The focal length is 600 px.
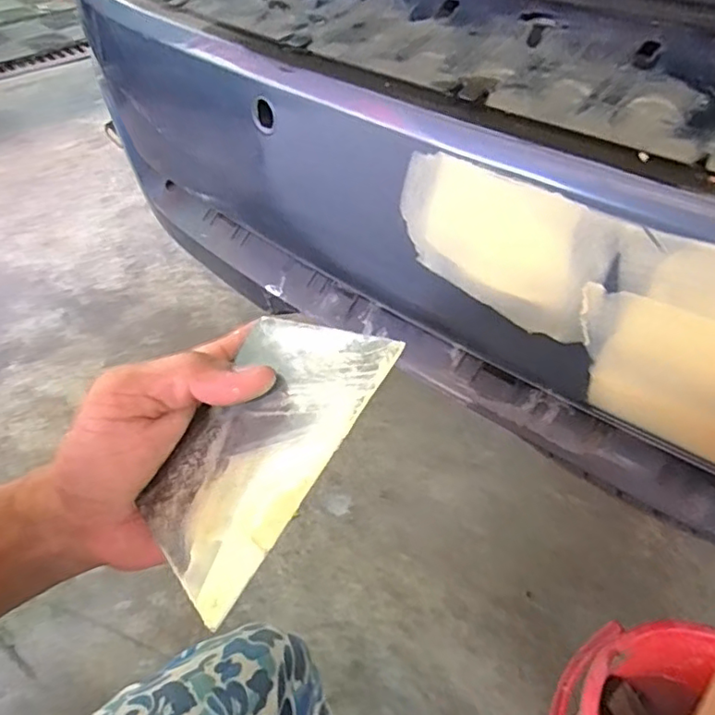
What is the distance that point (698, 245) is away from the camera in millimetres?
249

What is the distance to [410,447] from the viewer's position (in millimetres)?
1078

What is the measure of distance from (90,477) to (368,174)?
215 mm

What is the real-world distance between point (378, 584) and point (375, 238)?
67.4cm

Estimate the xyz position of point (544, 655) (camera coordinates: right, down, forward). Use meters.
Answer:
(0.257, 0.410, 0.819)

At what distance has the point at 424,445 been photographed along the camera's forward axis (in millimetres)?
1082

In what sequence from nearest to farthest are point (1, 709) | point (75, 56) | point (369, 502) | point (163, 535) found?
point (163, 535) → point (1, 709) → point (369, 502) → point (75, 56)

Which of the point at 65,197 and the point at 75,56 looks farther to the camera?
the point at 75,56

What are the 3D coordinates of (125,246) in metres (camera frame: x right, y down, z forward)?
(-0.578, -0.277, 1.483)

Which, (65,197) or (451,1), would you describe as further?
(65,197)

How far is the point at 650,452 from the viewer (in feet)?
1.24

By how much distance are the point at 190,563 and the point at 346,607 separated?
2.317 feet

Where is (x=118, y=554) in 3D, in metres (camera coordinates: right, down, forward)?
(-0.110, 0.091, 0.275)

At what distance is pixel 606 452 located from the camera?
0.39 m

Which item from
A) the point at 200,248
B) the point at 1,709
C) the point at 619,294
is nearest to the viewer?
the point at 619,294

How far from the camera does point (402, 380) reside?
118.2 centimetres

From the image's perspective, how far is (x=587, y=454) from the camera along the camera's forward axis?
0.39 meters

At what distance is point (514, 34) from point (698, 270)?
0.589ft

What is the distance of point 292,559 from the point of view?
93.4 cm

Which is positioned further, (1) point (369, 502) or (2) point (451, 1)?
(1) point (369, 502)

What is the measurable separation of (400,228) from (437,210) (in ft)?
0.10

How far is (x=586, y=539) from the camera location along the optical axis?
941 millimetres

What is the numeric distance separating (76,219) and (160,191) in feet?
3.71
